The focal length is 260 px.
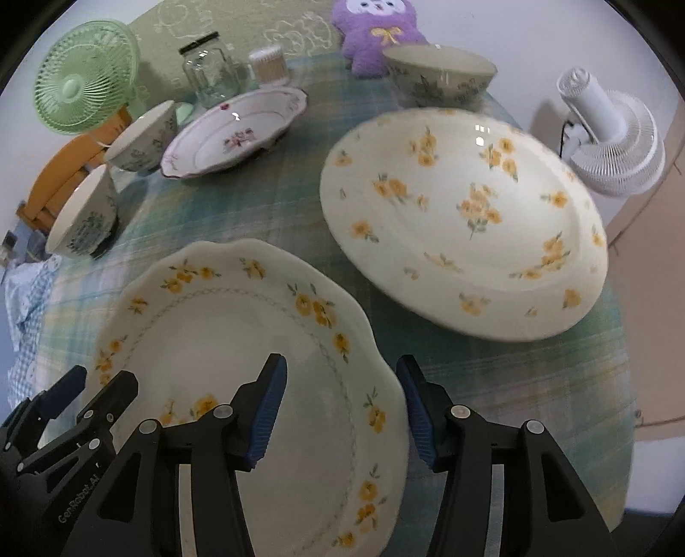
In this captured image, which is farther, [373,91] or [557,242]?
[373,91]

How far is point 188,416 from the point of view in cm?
12.3

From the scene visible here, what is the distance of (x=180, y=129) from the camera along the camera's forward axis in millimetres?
324

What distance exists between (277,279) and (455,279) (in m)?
0.087

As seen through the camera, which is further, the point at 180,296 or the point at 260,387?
the point at 180,296

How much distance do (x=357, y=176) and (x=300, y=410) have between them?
13.6 centimetres

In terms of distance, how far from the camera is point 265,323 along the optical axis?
13.3 centimetres

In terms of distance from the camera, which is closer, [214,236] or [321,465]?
[321,465]

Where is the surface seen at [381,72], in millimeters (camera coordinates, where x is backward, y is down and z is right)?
(-285, -327, 60)

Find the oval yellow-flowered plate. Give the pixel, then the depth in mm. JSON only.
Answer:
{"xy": [466, 223], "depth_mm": 161}

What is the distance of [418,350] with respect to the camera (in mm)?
137

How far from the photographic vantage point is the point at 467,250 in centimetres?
15.2

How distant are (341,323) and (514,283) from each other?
97mm

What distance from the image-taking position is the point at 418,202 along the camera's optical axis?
6.68 inches

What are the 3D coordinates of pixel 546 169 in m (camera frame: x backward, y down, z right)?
(-0.146, -0.100, 0.166)

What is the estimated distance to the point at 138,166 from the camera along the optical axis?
0.792 feet

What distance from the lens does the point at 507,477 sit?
5.3 cm

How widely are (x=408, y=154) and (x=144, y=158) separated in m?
0.318

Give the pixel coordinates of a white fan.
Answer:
[611, 138]
